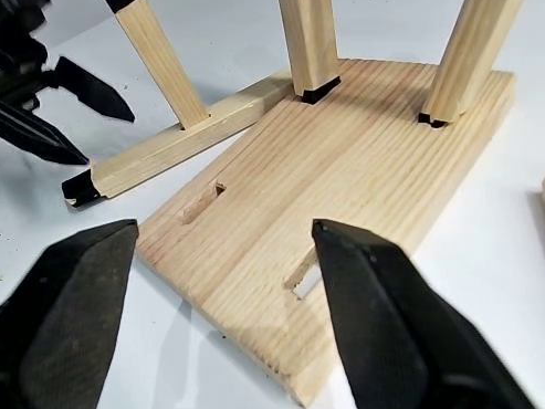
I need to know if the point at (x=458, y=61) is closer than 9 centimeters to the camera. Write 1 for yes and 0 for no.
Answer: 0
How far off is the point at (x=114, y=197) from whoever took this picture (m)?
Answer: 0.28 meters or so.
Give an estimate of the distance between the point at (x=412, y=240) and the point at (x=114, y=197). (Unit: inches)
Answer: That's roughly 9 inches.
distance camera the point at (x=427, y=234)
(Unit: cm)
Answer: 18 centimeters.
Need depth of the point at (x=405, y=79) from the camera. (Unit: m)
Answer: 0.25 meters.
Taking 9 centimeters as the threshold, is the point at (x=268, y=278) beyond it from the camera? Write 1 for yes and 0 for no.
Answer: 1
